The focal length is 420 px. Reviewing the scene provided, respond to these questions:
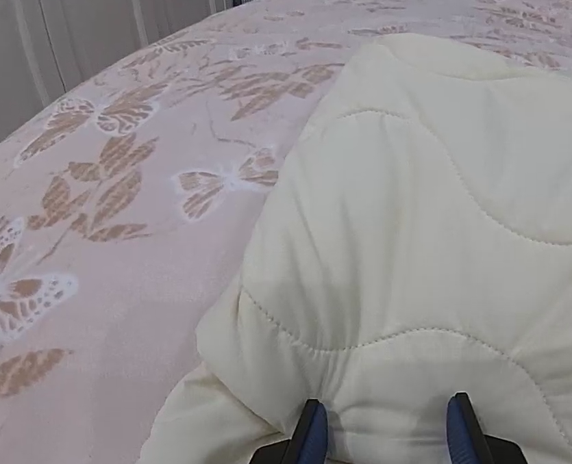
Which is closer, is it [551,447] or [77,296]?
[551,447]

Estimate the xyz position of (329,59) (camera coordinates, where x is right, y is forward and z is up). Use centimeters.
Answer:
(3.3, 37.2, 16.2)

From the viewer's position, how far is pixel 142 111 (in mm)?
330

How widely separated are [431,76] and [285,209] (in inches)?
3.59

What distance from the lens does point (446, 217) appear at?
13.0 cm

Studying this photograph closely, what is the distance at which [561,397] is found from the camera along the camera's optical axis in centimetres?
9.2

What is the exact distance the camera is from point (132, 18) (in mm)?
1148

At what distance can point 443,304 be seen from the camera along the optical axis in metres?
0.119

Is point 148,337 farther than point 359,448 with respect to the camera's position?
Yes

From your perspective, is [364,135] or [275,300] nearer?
[275,300]

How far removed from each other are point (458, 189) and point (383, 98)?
0.189 feet

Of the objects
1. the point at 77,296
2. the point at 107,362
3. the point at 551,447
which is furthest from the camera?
the point at 77,296

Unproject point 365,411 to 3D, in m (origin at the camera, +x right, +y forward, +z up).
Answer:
(0.022, 0.113, -0.052)

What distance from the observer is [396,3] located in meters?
0.605

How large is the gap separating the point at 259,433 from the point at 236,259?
0.268 ft

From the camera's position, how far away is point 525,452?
0.300 feet

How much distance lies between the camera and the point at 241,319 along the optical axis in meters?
0.123

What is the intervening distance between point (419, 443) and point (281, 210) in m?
0.086

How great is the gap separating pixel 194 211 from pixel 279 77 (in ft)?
0.603

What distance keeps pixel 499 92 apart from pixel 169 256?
0.523 ft

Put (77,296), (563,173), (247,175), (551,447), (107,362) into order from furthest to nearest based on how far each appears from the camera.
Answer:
(247,175) > (77,296) > (107,362) > (563,173) > (551,447)

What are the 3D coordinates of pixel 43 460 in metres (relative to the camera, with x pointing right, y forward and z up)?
(-0.094, 0.118, -0.074)

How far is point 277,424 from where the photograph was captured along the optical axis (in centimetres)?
11.2
